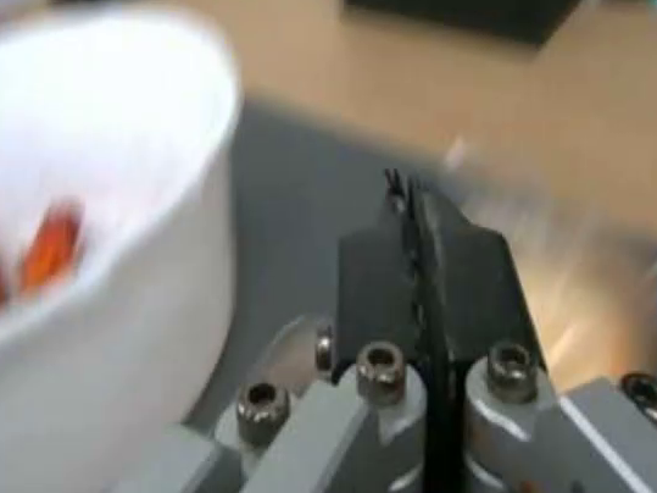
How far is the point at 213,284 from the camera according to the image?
10.75 inches

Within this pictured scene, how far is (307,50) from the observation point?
0.53 m

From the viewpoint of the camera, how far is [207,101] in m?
0.31

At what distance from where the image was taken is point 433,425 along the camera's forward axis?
3.96 inches

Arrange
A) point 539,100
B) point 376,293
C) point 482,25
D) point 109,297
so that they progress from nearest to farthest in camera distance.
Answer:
1. point 376,293
2. point 109,297
3. point 539,100
4. point 482,25

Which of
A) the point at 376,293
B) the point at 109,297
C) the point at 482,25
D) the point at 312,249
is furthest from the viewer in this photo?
the point at 482,25

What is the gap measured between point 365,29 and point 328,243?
0.847ft

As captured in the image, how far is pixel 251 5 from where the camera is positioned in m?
0.63

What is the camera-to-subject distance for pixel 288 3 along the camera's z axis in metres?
0.62

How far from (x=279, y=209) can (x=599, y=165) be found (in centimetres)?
20.2

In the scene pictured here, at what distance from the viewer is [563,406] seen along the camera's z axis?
7.5 cm

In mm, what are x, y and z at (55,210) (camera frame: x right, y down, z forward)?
(-155, -16, 343)

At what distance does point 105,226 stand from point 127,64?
7.5 centimetres

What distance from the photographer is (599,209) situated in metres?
0.33

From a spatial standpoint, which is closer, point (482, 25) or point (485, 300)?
point (485, 300)

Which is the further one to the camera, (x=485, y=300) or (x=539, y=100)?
(x=539, y=100)

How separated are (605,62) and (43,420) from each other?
1.383 ft

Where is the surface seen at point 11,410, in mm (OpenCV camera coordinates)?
(-105, 41, 203)

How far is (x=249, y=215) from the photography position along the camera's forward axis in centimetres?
37.5

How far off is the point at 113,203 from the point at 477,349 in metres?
0.32

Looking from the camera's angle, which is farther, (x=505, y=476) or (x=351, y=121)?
(x=351, y=121)

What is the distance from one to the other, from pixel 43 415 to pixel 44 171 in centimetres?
19.4

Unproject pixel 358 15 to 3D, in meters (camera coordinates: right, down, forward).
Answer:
(0.030, -0.172, 0.579)
